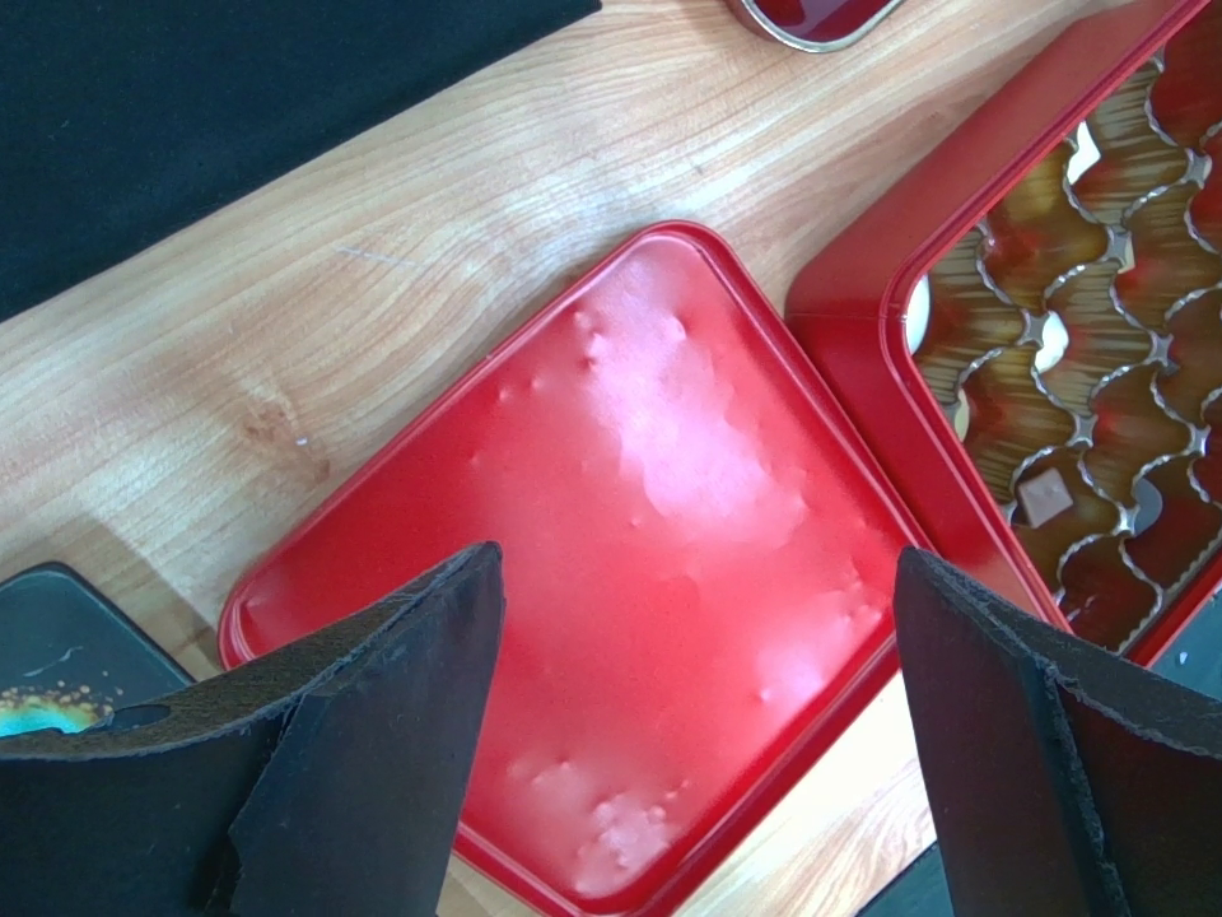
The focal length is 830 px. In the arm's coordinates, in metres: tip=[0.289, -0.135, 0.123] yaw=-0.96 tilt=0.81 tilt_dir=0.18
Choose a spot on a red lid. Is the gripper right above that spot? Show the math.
Red lid: at (642, 450)
Where the gripper would land: (549, 472)
Error right in the image ≈ 0.030 m
Error up in the image ≈ 0.005 m
Image right, in the arm's axes = (cos(yaw), sin(yaw)) = (cos(-0.96), sin(-0.96)) = (0.574, -0.819)
Image up, in the arm's axes = (-sin(yaw), cos(yaw)) = (0.819, 0.574)
Move = error right × image right + error up × image up = 0.030 × (0.574, -0.819) + 0.005 × (0.819, 0.574) = (0.021, -0.022) m
New position = tip + move = (0.289, -0.135) + (0.021, -0.022) = (0.310, -0.157) m
Length of the move = √(0.021² + (-0.022)²) = 0.030 m
Lined up (within 0.02 m)? 0.030 ≥ 0.02, so no
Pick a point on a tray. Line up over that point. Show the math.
Tray: at (1133, 383)
Where the gripper would land: (549, 472)
Error right in the image ≈ 0.205 m
Error up in the image ≈ 0.026 m
Image right, in the arm's axes = (cos(yaw), sin(yaw)) = (cos(-0.96), sin(-0.96)) = (0.574, -0.819)
Image up, in the arm's axes = (-sin(yaw), cos(yaw)) = (0.819, 0.574)
Move = error right × image right + error up × image up = 0.205 × (0.574, -0.819) + 0.026 × (0.819, 0.574) = (0.139, -0.153) m
New position = tip + move = (0.289, -0.135) + (0.139, -0.153) = (0.428, -0.288) m
Length of the move = √(0.139² + (-0.153)²) = 0.207 m
Lined up already (within 0.02 m)? 0.207 ≥ 0.02, so no
